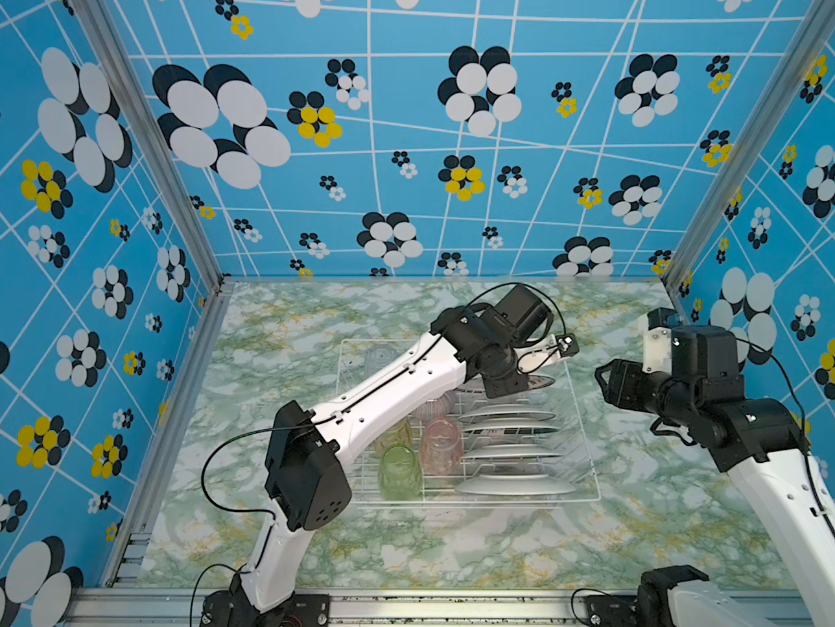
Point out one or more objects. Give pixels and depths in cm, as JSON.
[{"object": "pink drinking glass", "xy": [435, 450], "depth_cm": 82.2}, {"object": "green drinking glass", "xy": [398, 482], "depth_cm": 79.5}]
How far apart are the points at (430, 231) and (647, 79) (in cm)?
53.3
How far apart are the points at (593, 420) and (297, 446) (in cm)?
66.4
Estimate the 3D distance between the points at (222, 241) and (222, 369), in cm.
32.8
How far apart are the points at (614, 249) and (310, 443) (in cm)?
95.0
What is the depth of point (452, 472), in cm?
87.7
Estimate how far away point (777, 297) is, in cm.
91.7
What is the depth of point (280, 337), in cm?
111.6
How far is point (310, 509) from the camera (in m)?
0.492
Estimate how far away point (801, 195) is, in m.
0.853
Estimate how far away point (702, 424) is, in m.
0.511
